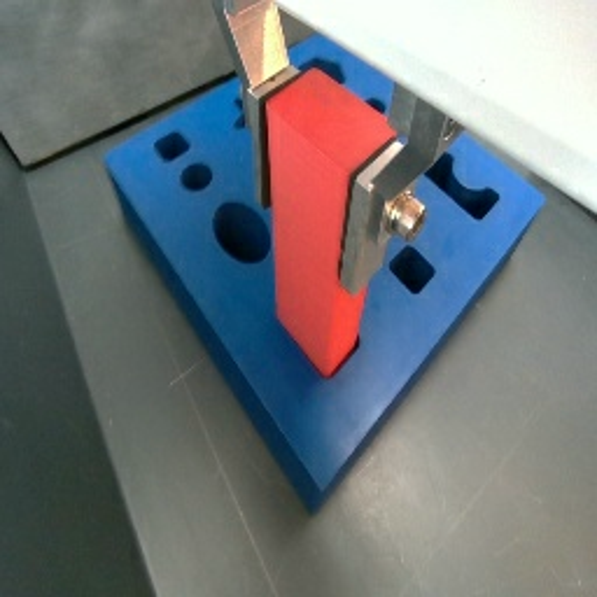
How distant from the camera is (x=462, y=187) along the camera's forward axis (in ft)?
0.863

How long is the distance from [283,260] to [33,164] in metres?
0.291

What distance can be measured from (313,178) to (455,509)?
17.6cm

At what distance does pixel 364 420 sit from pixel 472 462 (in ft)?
0.304

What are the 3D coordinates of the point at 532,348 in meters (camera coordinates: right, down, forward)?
(0.176, 0.026, 0.263)

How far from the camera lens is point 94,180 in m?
0.324

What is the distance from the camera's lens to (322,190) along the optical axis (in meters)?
0.124

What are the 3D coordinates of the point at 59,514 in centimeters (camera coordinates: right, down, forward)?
(-10.5, 7.2, 16.4)

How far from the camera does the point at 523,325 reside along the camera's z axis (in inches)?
10.70

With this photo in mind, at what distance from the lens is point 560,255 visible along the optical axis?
303mm

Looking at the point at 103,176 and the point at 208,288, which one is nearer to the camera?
the point at 208,288

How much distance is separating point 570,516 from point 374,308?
148 millimetres

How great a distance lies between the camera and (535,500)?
21.7 cm

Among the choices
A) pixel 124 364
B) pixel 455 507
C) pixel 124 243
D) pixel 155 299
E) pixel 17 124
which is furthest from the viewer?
pixel 17 124

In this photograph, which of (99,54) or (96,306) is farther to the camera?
(99,54)

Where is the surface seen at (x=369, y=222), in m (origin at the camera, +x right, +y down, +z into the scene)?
(0.024, -0.018, 0.114)

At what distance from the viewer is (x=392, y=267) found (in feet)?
0.782

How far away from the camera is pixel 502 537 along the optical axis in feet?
0.681

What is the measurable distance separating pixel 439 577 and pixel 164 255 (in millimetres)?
212

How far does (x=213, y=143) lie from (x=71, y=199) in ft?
0.462

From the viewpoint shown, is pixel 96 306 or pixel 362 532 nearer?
pixel 362 532

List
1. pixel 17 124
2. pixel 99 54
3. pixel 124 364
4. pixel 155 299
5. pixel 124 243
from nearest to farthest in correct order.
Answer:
pixel 124 364
pixel 155 299
pixel 124 243
pixel 17 124
pixel 99 54

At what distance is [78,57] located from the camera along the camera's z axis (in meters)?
0.330
